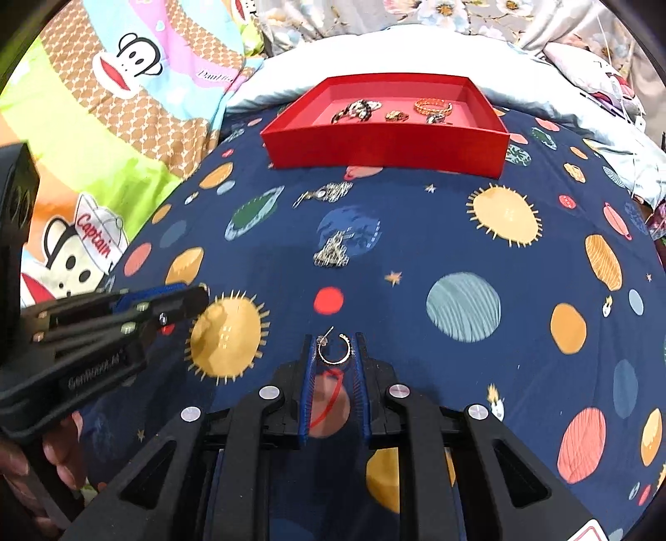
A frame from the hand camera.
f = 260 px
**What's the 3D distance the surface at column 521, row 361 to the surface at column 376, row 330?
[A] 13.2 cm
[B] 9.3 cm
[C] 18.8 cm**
B

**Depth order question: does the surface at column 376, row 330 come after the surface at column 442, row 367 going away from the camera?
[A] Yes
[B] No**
A

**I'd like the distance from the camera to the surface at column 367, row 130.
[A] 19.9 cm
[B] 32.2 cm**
A

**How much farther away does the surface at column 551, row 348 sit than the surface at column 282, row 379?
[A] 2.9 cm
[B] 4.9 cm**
A

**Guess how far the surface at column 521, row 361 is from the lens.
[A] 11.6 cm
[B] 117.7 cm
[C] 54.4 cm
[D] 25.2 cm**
A

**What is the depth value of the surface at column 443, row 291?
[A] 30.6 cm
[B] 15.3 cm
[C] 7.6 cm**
B

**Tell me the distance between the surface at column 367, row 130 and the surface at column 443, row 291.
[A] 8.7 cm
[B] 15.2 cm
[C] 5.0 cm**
B

